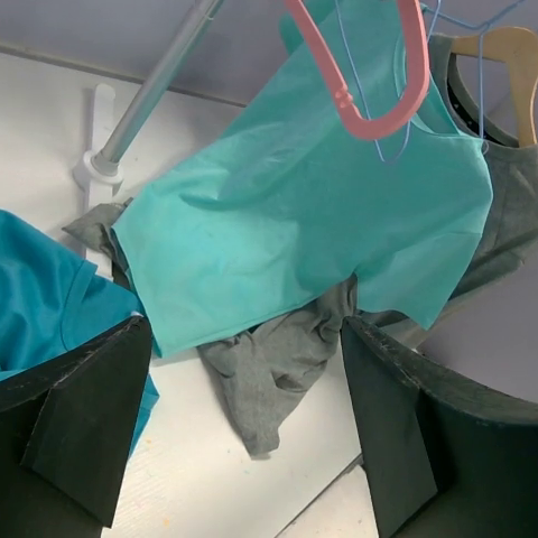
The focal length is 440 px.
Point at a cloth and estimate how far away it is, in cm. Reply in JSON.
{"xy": [289, 206], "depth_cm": 65.7}
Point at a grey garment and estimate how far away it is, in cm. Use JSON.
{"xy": [519, 215], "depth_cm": 59.1}
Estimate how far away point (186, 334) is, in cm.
48.4
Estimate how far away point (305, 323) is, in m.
0.653
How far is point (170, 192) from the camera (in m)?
0.613
